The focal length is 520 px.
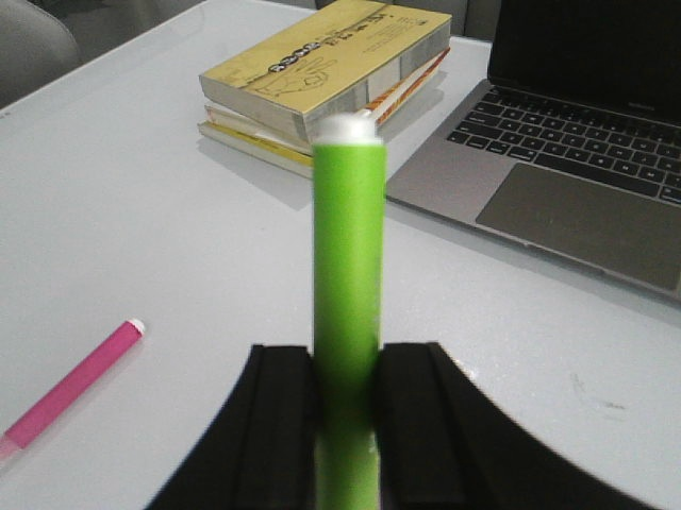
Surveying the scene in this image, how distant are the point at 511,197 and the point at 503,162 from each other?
46 mm

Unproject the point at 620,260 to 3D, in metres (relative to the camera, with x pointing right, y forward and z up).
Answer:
(0.194, 0.362, -0.012)

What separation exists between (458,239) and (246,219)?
17.5cm

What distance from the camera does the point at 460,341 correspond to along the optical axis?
0.34 meters

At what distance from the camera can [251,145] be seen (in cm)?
49.2

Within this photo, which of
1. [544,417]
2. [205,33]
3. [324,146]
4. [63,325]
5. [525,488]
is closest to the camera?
[525,488]

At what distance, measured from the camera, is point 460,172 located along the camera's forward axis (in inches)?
17.42

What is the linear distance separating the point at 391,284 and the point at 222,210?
0.548 ft

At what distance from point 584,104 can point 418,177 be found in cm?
18.7

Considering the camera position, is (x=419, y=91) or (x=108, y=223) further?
(x=419, y=91)

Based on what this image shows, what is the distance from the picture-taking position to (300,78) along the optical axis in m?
0.47

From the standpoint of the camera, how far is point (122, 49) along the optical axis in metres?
0.70

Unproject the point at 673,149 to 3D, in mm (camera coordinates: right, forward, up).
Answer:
(279, 439, 78)

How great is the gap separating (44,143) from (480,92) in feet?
1.49

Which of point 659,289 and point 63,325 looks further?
point 63,325

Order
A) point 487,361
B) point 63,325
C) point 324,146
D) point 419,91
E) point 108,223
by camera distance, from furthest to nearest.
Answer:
1. point 419,91
2. point 108,223
3. point 63,325
4. point 487,361
5. point 324,146

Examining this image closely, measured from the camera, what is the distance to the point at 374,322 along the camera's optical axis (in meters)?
0.10

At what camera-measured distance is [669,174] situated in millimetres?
417

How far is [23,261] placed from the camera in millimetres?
430

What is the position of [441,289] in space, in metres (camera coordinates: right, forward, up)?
(0.073, 0.369, -0.033)

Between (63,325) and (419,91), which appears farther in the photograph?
(419,91)

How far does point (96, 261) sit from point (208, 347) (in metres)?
0.14

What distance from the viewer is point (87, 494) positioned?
290 millimetres
